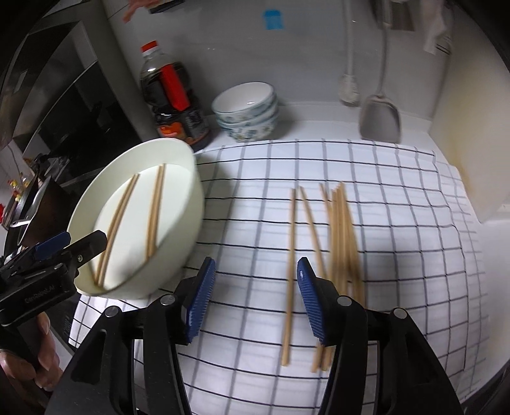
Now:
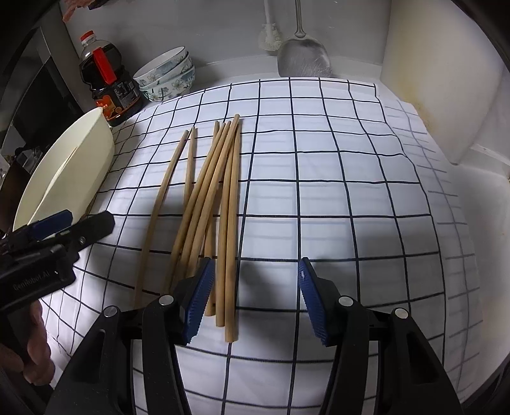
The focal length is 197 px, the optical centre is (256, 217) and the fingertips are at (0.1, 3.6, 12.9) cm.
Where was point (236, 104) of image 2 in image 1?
[333, 165]
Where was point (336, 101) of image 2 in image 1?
[408, 171]
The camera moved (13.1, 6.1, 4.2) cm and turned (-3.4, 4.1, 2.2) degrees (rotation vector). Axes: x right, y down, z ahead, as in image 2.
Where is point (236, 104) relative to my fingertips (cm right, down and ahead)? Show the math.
Match in image 1: (333, 165)
Lens distortion: too large to triangulate
Estimated depth: about 25.7 cm
Right of the camera: about -2.9 cm
Down from the camera: about -16.9 cm
From the fingertips = (right, down, depth) - fingertips = (-2.9, -16.9, 25.7) - (0.1, 3.6, 12.9) = (-3.0, -20.5, 12.8) cm
Between the fingers? no
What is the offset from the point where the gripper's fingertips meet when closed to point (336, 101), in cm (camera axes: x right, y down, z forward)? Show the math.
Match in image 1: (408, 171)
Lens distortion: too large to triangulate
Estimated depth: about 23.4 cm
Right of the camera: about 11.7 cm
Down from the camera: about -17.0 cm
From the fingertips = (right, down, depth) - fingertips = (11.7, -17.0, 23.4) - (0.1, 3.6, 12.9) = (11.6, -20.6, 10.5) cm
Between the fingers? no
